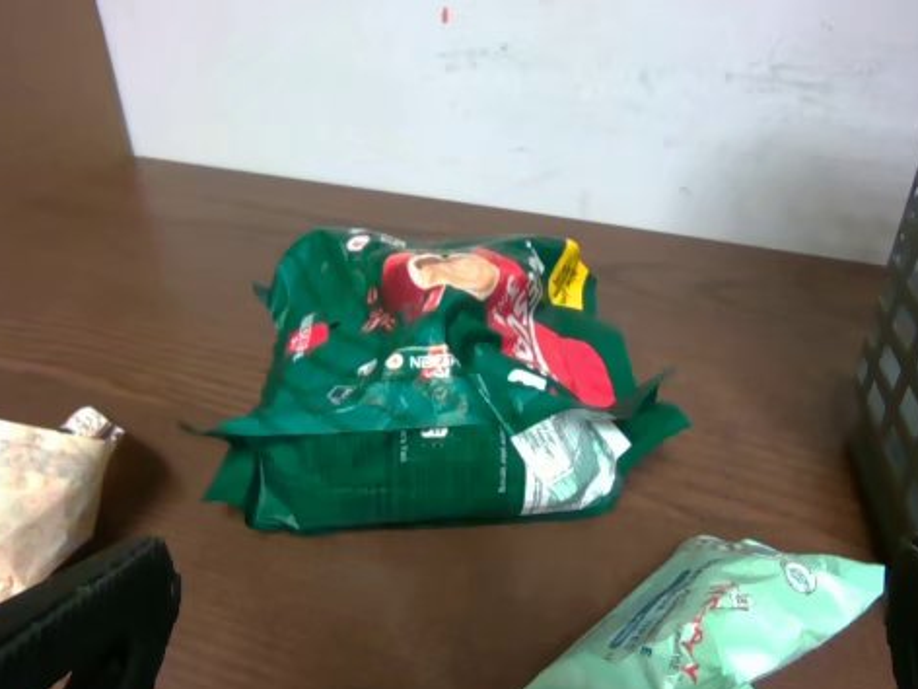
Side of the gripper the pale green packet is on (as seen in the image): right
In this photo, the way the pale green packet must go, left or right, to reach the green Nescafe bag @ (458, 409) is left.
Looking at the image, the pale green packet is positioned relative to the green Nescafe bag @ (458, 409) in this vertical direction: down.
